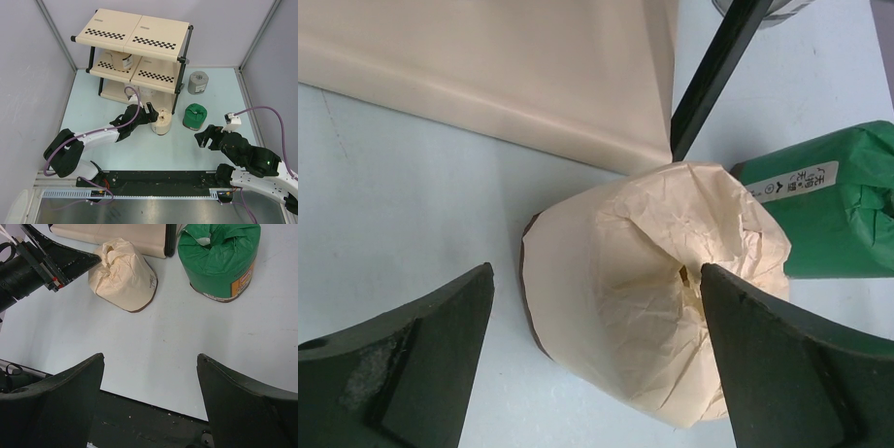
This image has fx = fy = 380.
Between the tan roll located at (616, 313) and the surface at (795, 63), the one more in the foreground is the tan roll located at (616, 313).
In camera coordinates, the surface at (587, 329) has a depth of 0.16 meters.
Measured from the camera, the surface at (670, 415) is 0.15 meters away.
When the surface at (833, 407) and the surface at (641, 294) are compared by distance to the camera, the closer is the surface at (833, 407).
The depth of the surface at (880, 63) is 0.53 meters.
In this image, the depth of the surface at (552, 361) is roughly 0.24 meters.
